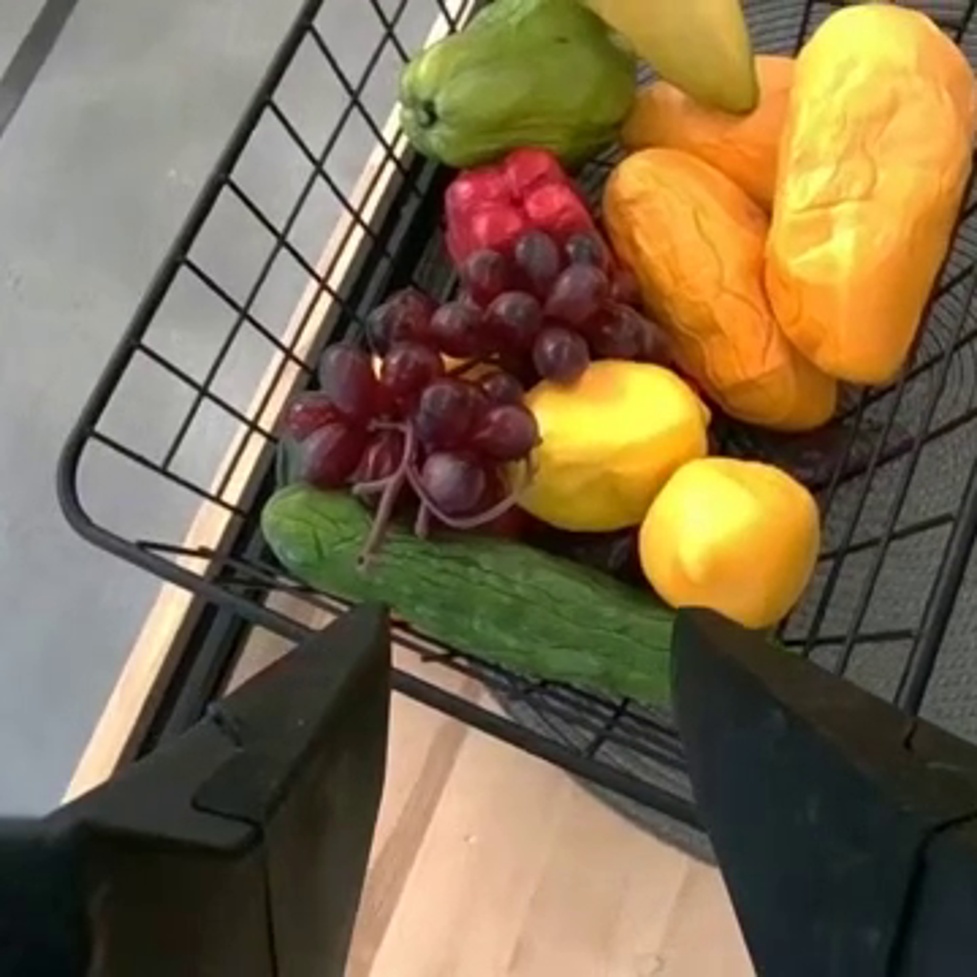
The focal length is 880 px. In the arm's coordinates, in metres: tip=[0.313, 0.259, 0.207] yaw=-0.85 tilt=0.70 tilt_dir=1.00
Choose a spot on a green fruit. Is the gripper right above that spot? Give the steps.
Green fruit: at (525, 82)
Spot straight below the gripper: (636, 735)
Offset right in the image ~ -0.020 m
Offset up in the image ~ 0.216 m
Image right, in the arm's axes = (cos(yaw), sin(yaw)) = (cos(-0.85), sin(-0.85)) = (0.660, -0.751)
Image up, in the arm's axes = (-sin(yaw), cos(yaw)) = (0.751, 0.660)
Move = offset right * image right + offset up * image up = -0.020 * (0.660, -0.751) + 0.216 * (0.751, 0.660) = (0.149, 0.158) m
Goal = tip + move = (0.313, 0.259) + (0.149, 0.158) = (0.462, 0.417) m
Length of the move = sqrt(0.149**2 + 0.158**2) = 0.217 m
Lined up (within 0.02 m)? 0.217 >= 0.02, so no
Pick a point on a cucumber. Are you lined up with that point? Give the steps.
Cucumber: at (506, 601)
Spot straight below the gripper: (636, 735)
Offset right in the image ~ -0.034 m
Offset up in the image ~ 0.037 m
Image right, in the arm's axes = (cos(yaw), sin(yaw)) = (cos(-0.85), sin(-0.85)) = (0.660, -0.751)
Image up, in the arm's axes = (-sin(yaw), cos(yaw)) = (0.751, 0.660)
Move = offset right * image right + offset up * image up = -0.034 * (0.660, -0.751) + 0.037 * (0.751, 0.660) = (0.005, 0.050) m
Goal = tip + move = (0.313, 0.259) + (0.005, 0.050) = (0.318, 0.309) m
Length of the move = sqrt(0.005**2 + 0.050**2) = 0.050 m
Lined up (within 0.02 m)? 0.050 >= 0.02, so no
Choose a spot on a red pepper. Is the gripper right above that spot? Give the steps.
Red pepper: at (506, 199)
Spot straight below the gripper: (636, 735)
Offset right in the image ~ -0.031 m
Offset up in the image ~ 0.177 m
Image right, in the arm's axes = (cos(yaw), sin(yaw)) = (cos(-0.85), sin(-0.85)) = (0.660, -0.751)
Image up, in the arm's axes = (-sin(yaw), cos(yaw)) = (0.751, 0.660)
Move = offset right * image right + offset up * image up = -0.031 * (0.660, -0.751) + 0.177 * (0.751, 0.660) = (0.112, 0.140) m
Goal = tip + move = (0.313, 0.259) + (0.112, 0.140) = (0.425, 0.399) m
Length of the move = sqrt(0.112**2 + 0.140**2) = 0.179 m
Lined up (within 0.02 m)? 0.179 >= 0.02, so no
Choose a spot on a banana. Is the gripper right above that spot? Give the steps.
Banana: at (674, 50)
Spot straight below the gripper: (636, 735)
Offset right in the image ~ 0.031 m
Offset up in the image ~ 0.220 m
Image right, in the arm's axes = (cos(yaw), sin(yaw)) = (cos(-0.85), sin(-0.85)) = (0.660, -0.751)
Image up, in the arm's axes = (-sin(yaw), cos(yaw)) = (0.751, 0.660)
Move = offset right * image right + offset up * image up = 0.031 * (0.660, -0.751) + 0.220 * (0.751, 0.660) = (0.186, 0.122) m
Goal = tip + move = (0.313, 0.259) + (0.186, 0.122) = (0.499, 0.381) m
Length of the move = sqrt(0.186**2 + 0.122**2) = 0.222 m
Lined up (within 0.02 m)? 0.222 >= 0.02, so no
